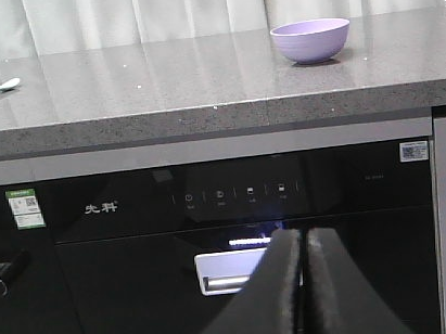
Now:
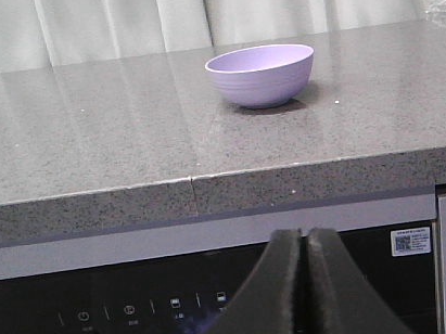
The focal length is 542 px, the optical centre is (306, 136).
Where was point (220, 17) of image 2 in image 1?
[275, 5]
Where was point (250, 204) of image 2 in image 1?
[303, 118]
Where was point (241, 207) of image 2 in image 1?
[297, 120]
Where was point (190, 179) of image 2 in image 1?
[264, 99]
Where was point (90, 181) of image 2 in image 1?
[198, 102]
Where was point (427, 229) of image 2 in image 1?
[425, 142]
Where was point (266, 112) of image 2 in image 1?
[313, 65]
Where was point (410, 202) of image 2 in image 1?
[413, 121]
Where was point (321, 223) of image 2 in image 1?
[351, 136]
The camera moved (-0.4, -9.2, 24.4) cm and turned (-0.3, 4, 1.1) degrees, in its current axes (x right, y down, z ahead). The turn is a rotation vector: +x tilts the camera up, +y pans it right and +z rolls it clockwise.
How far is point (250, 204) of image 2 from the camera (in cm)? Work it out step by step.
Same point in image 1: (303, 118)
Lens distortion: small
With the camera's turn undone = (303, 118) rotated by (0.3, -4, -1.1) degrees = (265, 116)
Disparity in y = 116 - 204 = -88 px
Pixels from centre = 116 - 136 = -20 px
Depth = (focal length * move down - pixels from centre * move ahead) / disparity = (542 * (-9.2) - (-20) * 24.4) / (-88) = (-4986.4 - (-488)) / (-88) = -4498.4 / (-88) = 51.1 cm
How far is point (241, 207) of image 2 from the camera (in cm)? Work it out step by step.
Same point in image 1: (297, 120)
Lens distortion: small
With the camera's turn undone = (297, 120) rotated by (0.3, -4, -1.1) degrees = (259, 118)
Disparity in y = 118 - 207 = -89 px
Pixels from centre = 118 - 136 = -18 px
Depth = (focal length * move down - pixels from centre * move ahead) / disparity = (542 * (-9.2) - (-18) * 24.4) / (-89) = (-4986.4 - (-439.2)) / (-89) = -4547.2 / (-89) = 51.1 cm
